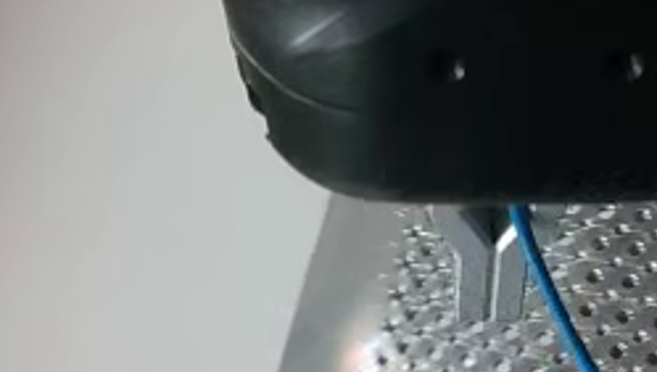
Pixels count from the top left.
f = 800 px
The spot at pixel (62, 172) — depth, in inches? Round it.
24 in
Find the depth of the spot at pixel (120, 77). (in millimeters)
620 mm
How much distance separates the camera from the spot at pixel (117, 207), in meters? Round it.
0.57 m
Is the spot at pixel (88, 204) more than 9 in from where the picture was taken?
Yes
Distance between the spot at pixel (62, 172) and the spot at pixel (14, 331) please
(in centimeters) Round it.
12 cm
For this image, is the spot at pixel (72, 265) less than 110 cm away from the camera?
Yes
